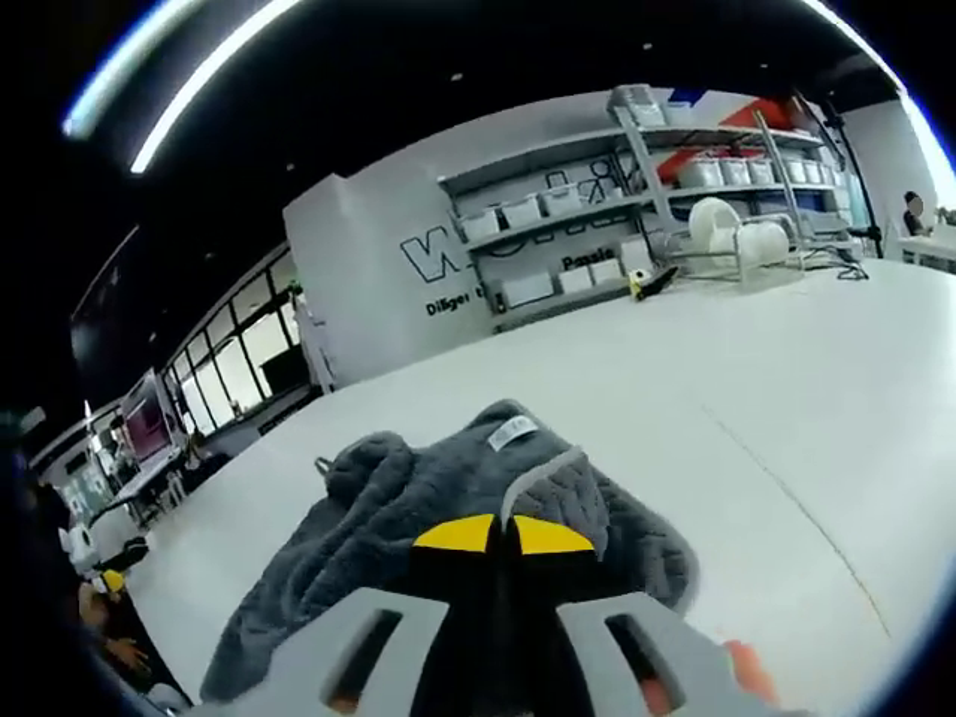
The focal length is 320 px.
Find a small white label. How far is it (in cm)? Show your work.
Pixel: (519, 426)
Endpoints: (488, 443), (530, 420)
Span in pixels = sqrt((530 - 488)^2 + (443 - 420)^2) = 48 px
Actual span: about 5.0 cm
Depth = focal length * actual span / span in pixels = 320 * 5.0 / 48 = 33.3 cm
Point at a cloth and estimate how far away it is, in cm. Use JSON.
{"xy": [393, 492], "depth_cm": 25.7}
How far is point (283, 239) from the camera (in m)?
3.097
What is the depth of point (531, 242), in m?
2.558
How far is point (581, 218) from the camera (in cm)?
242.7
